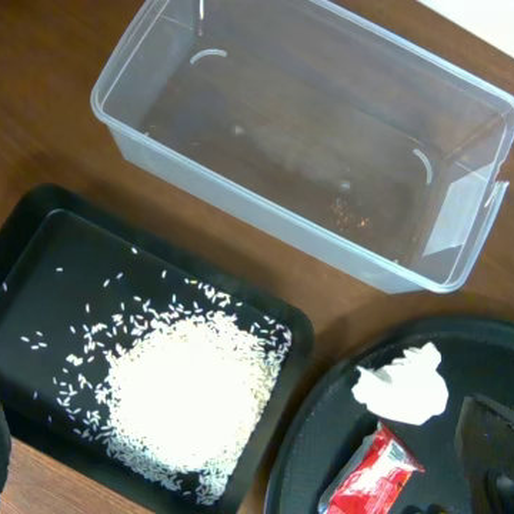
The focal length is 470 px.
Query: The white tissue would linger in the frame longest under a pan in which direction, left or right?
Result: right
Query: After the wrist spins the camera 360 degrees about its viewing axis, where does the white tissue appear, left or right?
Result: right
